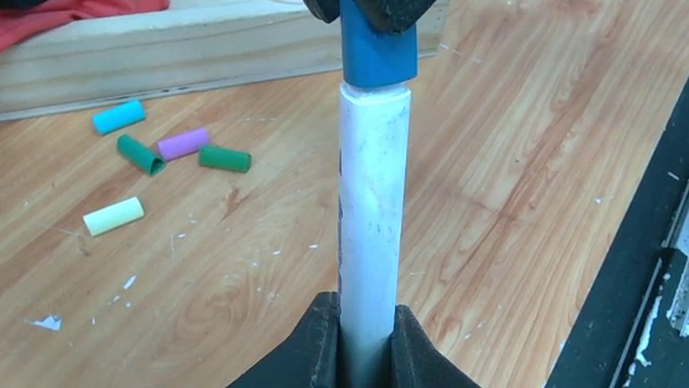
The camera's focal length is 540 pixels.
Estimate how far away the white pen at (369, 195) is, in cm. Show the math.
True size ≈ 1.2 cm
Endpoints: (339, 195), (404, 195)
Apparent size = 404 - 339 = 65 px
Depth = focal length * true size / apparent size = 540 * 1.2 / 65 = 10.0 cm
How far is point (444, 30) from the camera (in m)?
0.433
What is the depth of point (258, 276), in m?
0.294
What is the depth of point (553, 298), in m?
0.307
